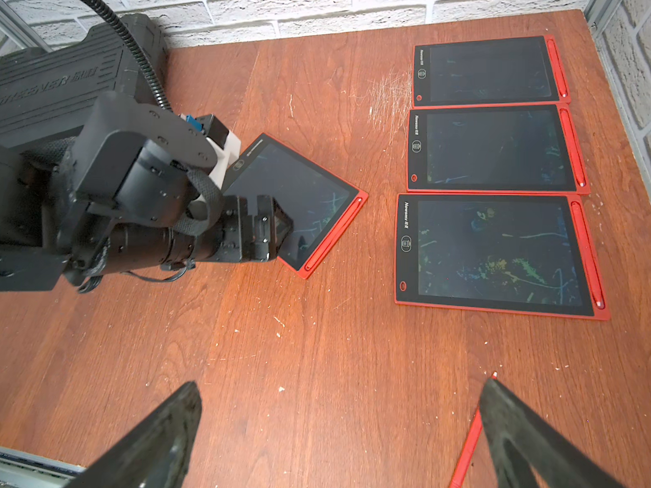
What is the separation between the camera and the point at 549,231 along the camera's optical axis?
0.323m

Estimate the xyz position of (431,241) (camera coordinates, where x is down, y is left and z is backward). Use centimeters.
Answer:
(-0.4, -13.5, -34.8)

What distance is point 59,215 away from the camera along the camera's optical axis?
0.181m

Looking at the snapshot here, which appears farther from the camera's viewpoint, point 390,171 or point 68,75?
point 68,75

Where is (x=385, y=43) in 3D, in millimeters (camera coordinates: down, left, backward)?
(-343, -111, -503)

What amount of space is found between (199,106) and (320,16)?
0.282 metres

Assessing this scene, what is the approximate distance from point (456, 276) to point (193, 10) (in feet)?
2.203

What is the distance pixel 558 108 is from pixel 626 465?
405 mm

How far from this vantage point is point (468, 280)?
1.058 ft

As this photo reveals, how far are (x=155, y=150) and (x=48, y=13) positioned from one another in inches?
30.07

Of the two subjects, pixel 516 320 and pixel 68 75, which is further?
pixel 68 75

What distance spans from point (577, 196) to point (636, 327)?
0.492ft

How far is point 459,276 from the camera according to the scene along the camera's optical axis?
326 millimetres

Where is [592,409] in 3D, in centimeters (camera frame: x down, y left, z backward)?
(15.0, -26.0, -25.9)

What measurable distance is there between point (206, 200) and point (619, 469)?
41.9cm

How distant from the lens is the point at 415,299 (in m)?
0.326

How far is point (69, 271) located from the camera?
0.654 ft

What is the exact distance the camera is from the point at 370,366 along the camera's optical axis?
312 mm

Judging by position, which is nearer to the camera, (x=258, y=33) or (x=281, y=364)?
(x=281, y=364)

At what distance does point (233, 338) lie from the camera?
0.354 metres

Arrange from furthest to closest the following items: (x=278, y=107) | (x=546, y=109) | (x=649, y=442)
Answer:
(x=278, y=107) > (x=546, y=109) > (x=649, y=442)

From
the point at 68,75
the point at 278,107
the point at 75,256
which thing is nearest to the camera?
the point at 75,256

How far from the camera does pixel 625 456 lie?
0.793 feet
